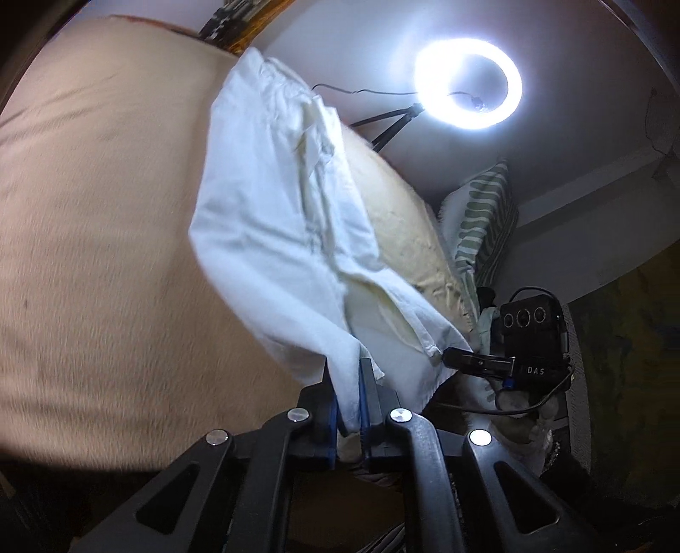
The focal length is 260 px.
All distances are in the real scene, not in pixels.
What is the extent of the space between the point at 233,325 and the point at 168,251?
67 mm

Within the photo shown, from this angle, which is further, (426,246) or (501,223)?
(501,223)

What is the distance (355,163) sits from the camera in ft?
1.51

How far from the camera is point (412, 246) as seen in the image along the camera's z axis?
0.52m

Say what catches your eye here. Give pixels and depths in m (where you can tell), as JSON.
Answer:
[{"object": "lit ring light", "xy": [466, 83]}, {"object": "small white garment", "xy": [272, 220], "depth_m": 0.228}, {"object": "striped pillow", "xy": [480, 216], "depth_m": 0.870}, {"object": "beige bed cover", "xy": [93, 238]}]

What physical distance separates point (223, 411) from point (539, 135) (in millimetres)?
1200

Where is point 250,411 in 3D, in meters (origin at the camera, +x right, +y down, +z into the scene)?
(-0.060, 0.079, 0.147)

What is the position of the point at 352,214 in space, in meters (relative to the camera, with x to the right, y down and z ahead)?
(0.013, -0.103, 0.347)

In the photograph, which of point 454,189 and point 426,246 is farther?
point 454,189

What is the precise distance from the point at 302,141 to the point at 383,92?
0.40 meters

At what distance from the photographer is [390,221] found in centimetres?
47.6

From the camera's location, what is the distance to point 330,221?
0.960 ft

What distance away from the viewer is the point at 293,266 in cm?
22.3

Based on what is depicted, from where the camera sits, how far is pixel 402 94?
52.8 centimetres

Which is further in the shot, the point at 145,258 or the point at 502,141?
the point at 502,141

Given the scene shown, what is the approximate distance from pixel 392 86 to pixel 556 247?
4.508 ft

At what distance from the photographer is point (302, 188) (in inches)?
11.24

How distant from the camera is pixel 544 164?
0.82 meters
